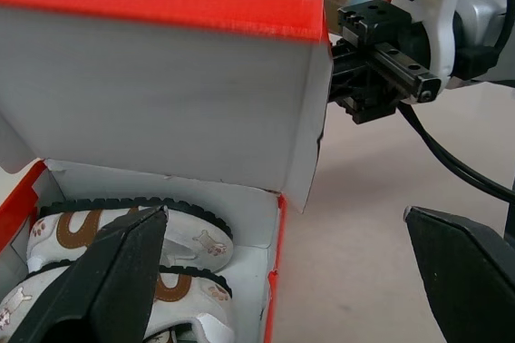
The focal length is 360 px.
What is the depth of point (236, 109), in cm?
19.8
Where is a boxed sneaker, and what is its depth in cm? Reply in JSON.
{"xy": [227, 91], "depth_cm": 18.6}
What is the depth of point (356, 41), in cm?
21.2
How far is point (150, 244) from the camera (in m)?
0.091
